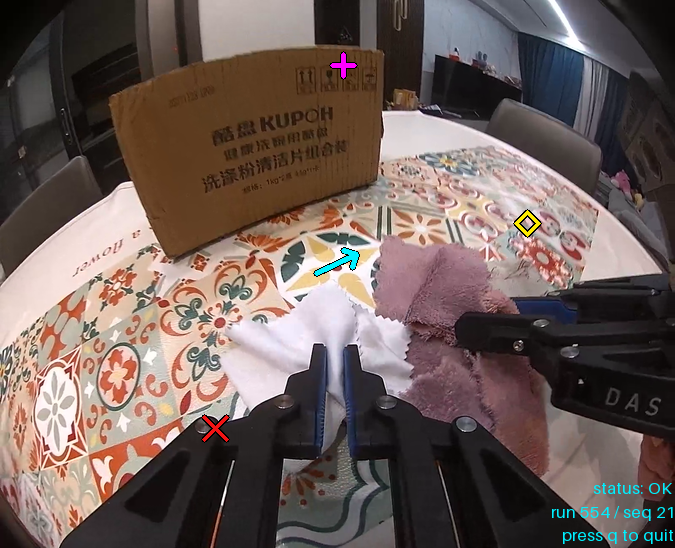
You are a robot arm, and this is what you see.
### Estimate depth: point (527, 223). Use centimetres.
~23.8 centimetres

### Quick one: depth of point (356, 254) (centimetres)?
~19.8 centimetres

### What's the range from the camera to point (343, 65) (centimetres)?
~15.5 centimetres

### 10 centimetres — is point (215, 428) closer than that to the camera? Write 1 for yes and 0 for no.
1

